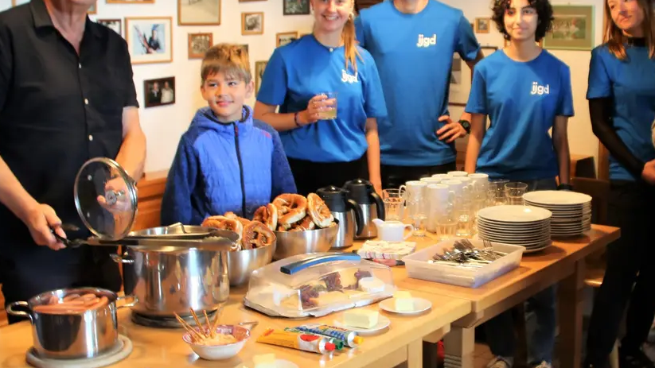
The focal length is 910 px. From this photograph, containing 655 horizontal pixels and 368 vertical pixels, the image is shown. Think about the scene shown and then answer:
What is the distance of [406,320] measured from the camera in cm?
215

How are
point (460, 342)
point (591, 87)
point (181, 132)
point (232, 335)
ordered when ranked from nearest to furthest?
point (232, 335)
point (460, 342)
point (591, 87)
point (181, 132)

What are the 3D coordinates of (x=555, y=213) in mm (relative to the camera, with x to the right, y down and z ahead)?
(742, 97, 2903)

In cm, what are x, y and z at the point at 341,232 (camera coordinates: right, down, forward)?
(4, 14, 264)

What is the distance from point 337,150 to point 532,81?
0.81 m

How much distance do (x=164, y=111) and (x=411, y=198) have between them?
1.90 metres

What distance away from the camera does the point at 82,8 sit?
2.41 meters

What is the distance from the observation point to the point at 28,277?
2.47 meters

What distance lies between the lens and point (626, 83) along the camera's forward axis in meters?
3.38

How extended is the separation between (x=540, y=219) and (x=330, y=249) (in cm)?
65

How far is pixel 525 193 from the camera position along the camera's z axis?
3.06 metres

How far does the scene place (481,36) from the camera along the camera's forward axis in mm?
5280

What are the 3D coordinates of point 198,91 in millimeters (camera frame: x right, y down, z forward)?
(-634, -460, 4604)

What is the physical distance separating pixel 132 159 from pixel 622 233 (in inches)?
72.8

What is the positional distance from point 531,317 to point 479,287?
1.28 metres

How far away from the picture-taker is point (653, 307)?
3700mm

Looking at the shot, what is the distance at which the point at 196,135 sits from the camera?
2.71 meters

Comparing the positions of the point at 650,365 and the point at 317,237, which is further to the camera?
the point at 650,365

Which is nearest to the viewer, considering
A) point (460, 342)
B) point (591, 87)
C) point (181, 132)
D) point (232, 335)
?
point (232, 335)

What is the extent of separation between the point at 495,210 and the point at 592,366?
37.8 inches

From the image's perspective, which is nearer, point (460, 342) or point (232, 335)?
point (232, 335)

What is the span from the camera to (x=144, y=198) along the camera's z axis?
4103 mm

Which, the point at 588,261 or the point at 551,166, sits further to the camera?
the point at 588,261
